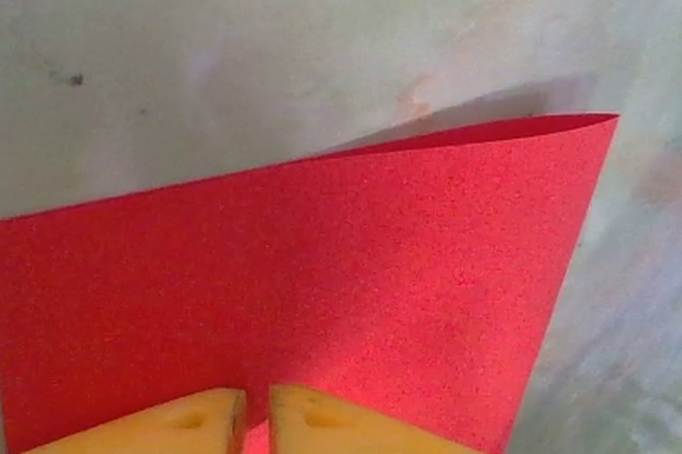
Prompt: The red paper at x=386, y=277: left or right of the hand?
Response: right

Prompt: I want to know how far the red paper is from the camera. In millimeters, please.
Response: 97

